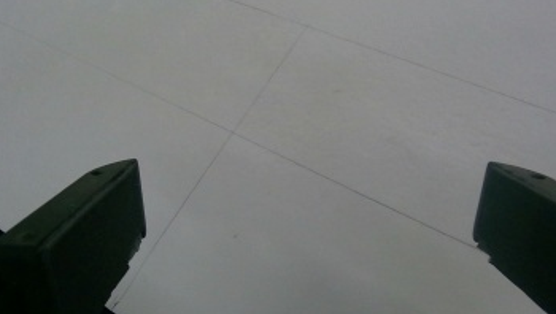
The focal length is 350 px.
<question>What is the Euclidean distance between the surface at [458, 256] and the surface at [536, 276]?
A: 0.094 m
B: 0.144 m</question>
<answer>A</answer>
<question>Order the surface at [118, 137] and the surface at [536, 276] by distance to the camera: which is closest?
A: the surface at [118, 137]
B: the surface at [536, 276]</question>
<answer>B</answer>
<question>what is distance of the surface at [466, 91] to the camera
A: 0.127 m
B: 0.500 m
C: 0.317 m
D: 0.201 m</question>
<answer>D</answer>
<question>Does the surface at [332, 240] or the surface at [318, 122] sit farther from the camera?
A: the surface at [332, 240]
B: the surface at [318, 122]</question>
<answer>B</answer>
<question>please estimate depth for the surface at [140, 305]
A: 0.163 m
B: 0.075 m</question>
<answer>A</answer>
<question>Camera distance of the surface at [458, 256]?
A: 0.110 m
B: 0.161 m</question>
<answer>B</answer>
